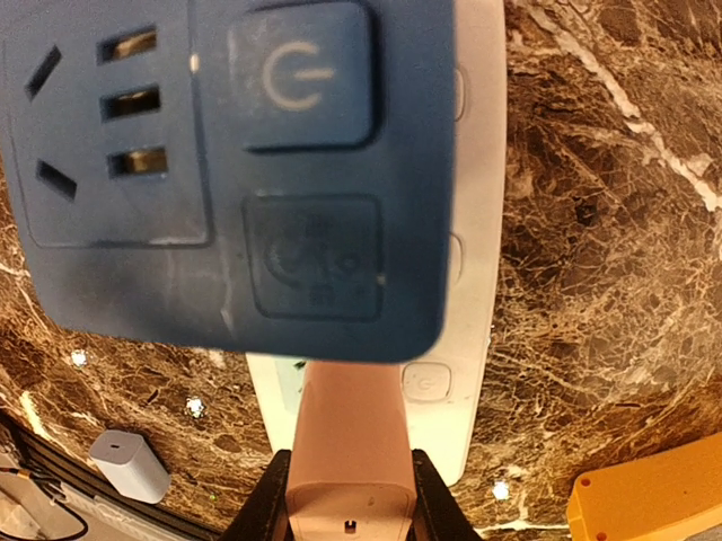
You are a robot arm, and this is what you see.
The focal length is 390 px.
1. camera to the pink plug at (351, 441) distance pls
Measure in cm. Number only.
7.6
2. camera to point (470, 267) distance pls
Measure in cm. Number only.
9.7
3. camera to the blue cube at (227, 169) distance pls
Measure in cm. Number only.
3.4
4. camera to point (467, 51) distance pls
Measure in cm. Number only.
7.4
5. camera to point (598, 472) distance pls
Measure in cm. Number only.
16.5
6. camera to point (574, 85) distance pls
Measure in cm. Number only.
9.8
